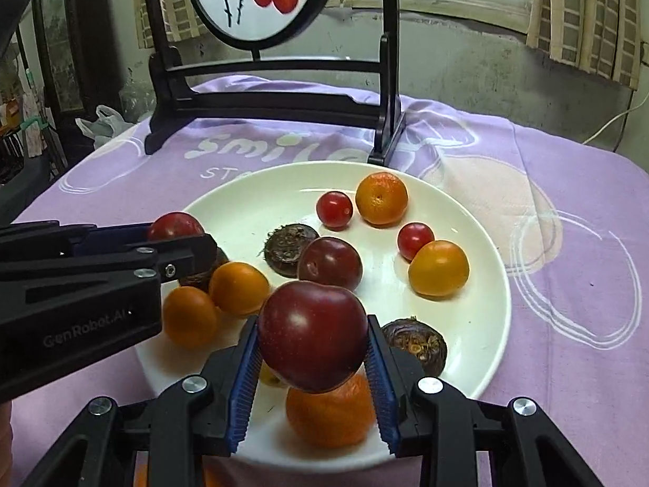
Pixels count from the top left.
the dark red plum, width
Round it. Don't use digits. four centimetres
What depth does the camera see the dark red plum at? Round it. Don't use digits. ten centimetres
